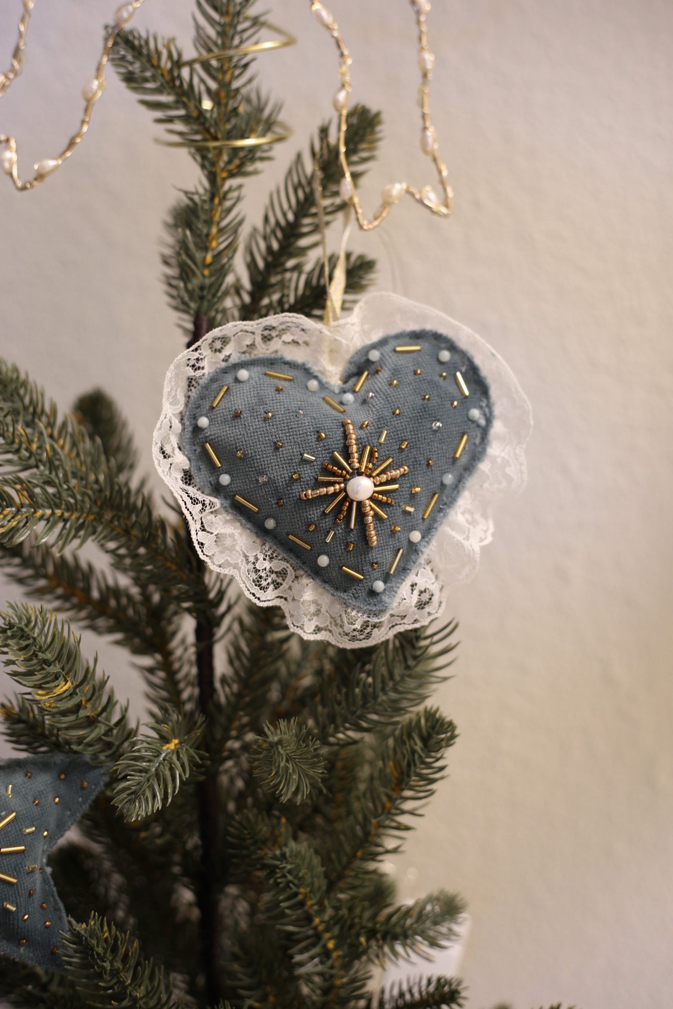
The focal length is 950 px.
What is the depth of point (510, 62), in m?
0.358
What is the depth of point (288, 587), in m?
0.250
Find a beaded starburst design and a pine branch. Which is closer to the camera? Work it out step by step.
Beaded starburst design: pixel (357, 484), depth: about 24.0 cm
Pine branch: pixel (301, 214), depth: about 27.5 cm
Comparison: 24.0 < 27.5
Closer: beaded starburst design
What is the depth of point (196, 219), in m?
0.255
